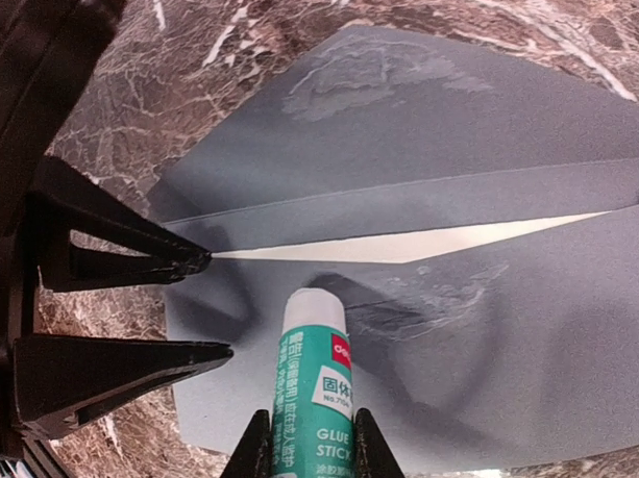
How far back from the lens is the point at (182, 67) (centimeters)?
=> 16.7
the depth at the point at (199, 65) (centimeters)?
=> 16.3
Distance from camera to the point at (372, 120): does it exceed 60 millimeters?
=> Yes.
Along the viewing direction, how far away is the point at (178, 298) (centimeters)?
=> 15.5
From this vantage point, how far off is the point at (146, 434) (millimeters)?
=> 159
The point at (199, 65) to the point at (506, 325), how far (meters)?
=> 0.182
